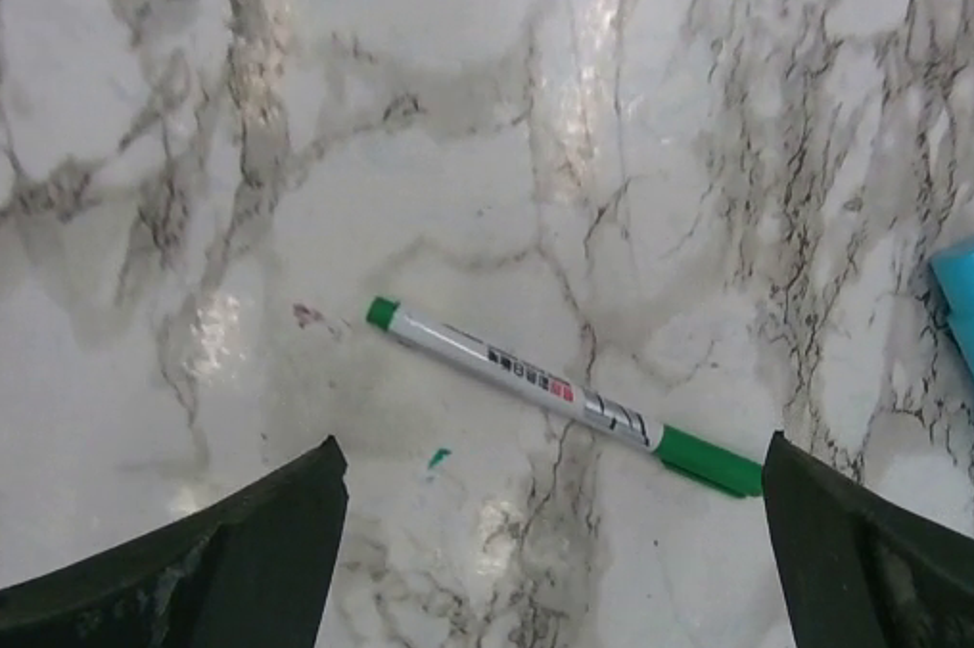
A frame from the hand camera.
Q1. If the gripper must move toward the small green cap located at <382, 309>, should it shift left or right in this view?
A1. left

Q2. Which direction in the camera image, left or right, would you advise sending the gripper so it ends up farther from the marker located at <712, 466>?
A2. left

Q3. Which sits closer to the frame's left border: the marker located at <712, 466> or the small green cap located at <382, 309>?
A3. the small green cap

